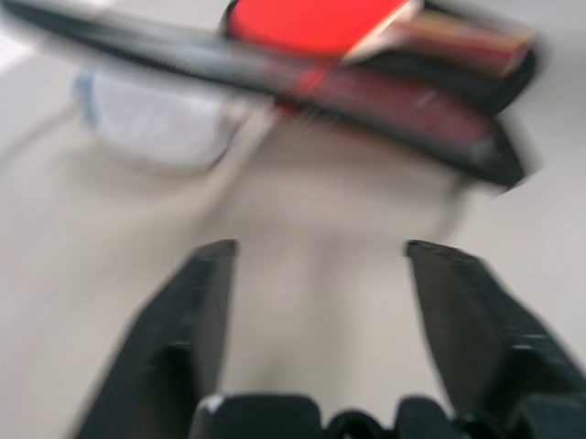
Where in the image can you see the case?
[430,110]

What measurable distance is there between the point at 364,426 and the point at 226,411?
0.076 feet

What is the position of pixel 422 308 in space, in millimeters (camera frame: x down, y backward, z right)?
(24, -96, 34)

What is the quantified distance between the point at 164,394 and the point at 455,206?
19.5 centimetres

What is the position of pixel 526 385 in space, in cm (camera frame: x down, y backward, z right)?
(3.0, -6.5, 4.3)

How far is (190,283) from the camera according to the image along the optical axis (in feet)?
0.240

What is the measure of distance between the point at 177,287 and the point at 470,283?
60 millimetres

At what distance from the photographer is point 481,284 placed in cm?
7.3

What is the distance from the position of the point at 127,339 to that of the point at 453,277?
0.067 metres

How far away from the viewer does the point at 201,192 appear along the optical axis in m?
0.238

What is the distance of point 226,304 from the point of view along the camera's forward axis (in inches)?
3.44

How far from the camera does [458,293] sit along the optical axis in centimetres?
7.5

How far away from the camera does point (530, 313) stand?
67mm

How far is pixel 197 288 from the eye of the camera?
0.235 feet

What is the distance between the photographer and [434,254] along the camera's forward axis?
9.2 cm
